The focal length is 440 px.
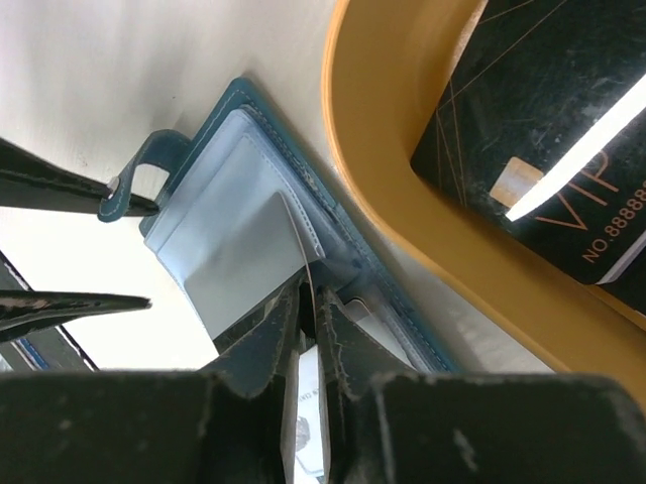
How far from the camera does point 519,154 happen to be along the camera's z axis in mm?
101

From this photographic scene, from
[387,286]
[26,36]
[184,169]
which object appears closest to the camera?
[387,286]

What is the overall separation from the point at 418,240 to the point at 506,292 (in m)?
0.02

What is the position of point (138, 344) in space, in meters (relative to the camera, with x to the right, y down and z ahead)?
(-0.110, 0.061, 0.258)

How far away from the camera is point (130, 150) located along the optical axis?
0.20 m

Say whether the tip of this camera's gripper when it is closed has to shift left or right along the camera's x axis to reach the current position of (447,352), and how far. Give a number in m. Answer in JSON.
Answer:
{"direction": "right", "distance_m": 0.047}

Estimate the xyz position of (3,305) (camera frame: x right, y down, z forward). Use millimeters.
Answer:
(-103, 20, 138)

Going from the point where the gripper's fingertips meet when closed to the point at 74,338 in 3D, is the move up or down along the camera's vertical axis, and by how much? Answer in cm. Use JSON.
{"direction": "down", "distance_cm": 5.1}

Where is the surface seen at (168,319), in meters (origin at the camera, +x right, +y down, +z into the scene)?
(-0.084, 0.042, 0.233)

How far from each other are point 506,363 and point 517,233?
0.06 metres

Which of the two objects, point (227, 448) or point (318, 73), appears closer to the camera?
point (227, 448)

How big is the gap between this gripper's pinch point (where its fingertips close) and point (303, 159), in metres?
0.05

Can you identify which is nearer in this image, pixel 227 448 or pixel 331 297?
pixel 227 448

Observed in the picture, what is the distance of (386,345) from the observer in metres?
0.15

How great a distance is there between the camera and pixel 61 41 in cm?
20.3

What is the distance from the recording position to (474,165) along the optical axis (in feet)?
0.36

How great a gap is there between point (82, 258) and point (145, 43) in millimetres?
144

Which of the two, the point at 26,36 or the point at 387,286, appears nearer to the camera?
the point at 387,286

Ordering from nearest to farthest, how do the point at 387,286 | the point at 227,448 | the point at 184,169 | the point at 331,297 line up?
the point at 227,448 < the point at 331,297 < the point at 387,286 < the point at 184,169

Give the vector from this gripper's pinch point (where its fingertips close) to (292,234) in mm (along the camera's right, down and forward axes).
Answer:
(-6, -20, 4)

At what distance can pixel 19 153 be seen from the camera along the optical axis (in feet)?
0.48

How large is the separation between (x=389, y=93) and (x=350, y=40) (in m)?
0.02

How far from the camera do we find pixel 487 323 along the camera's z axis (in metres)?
0.14

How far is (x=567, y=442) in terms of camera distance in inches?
1.21

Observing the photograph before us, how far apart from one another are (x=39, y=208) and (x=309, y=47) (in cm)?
12.7

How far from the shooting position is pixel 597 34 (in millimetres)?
87

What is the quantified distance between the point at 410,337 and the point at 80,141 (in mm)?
191
